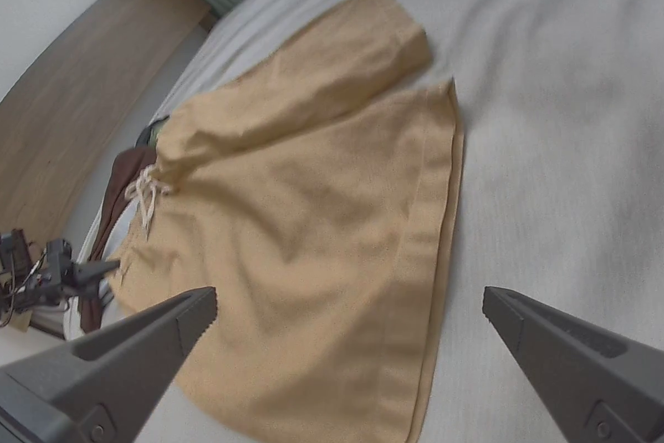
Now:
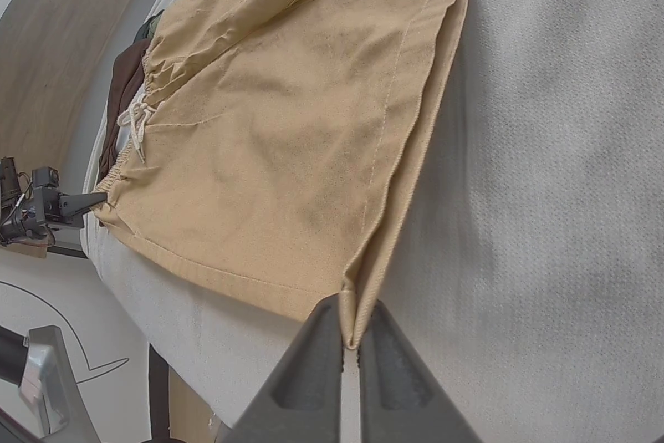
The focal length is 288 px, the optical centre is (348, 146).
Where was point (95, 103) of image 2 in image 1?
[96, 189]
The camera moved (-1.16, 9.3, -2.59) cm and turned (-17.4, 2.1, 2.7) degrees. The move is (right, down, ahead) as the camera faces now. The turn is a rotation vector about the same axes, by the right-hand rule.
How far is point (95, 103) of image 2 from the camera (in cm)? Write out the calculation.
In image 1: (96, 189)
Lens distortion: too large to triangulate
Depth ≈ 76.5 cm
